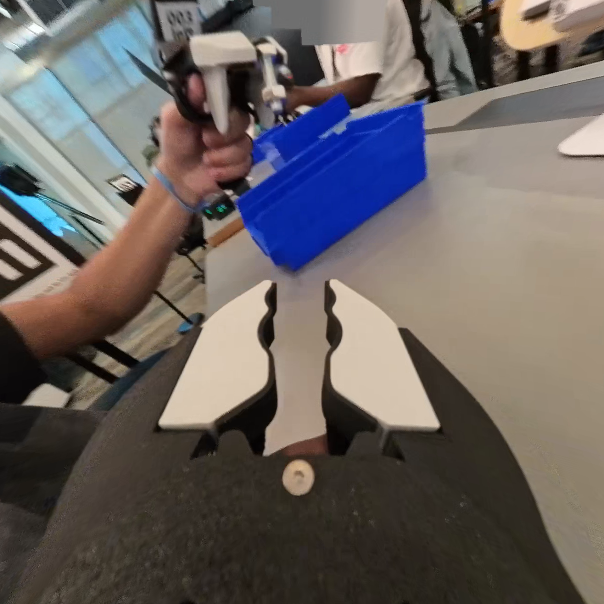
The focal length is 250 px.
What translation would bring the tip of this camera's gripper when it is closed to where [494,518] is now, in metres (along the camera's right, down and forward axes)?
(0.036, 0.050, -0.096)

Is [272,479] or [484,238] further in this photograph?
[484,238]

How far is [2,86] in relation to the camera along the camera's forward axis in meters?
3.280

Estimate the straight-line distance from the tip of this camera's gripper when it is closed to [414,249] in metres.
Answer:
0.211

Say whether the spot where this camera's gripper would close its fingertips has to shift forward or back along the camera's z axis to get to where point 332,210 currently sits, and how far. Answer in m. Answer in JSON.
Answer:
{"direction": "forward", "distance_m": 0.225}

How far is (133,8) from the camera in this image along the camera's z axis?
134.53 inches

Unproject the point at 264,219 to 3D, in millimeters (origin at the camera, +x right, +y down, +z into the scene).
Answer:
(-50, -110, 335)

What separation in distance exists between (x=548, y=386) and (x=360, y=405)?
0.512 feet

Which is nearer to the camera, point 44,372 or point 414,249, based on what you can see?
point 414,249

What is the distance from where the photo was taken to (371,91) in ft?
3.363

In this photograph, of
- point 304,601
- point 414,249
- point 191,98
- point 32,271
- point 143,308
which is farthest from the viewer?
point 32,271

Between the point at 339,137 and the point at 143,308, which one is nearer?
the point at 143,308

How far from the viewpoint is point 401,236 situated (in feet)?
1.085

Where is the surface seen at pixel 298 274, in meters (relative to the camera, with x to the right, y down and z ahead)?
(-0.006, -0.043, 0.391)

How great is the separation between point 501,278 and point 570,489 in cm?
15.1

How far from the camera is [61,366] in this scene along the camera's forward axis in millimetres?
2644

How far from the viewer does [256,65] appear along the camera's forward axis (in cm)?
20.9

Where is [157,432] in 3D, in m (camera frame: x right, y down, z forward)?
(-0.035, 0.031, 0.061)

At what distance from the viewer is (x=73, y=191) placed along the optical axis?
392.4 cm

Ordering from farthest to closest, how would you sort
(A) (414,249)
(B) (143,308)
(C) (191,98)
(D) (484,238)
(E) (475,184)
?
(B) (143,308), (E) (475,184), (A) (414,249), (D) (484,238), (C) (191,98)

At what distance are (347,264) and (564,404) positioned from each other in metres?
0.246

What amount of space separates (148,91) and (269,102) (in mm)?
5274

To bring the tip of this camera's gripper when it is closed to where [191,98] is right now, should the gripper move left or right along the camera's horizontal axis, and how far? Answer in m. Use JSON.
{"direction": "left", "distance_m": 0.093}

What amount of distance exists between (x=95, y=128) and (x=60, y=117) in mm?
410

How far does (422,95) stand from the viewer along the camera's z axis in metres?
1.025

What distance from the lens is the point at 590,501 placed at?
0.114 metres

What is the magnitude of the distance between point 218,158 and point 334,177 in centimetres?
15.4
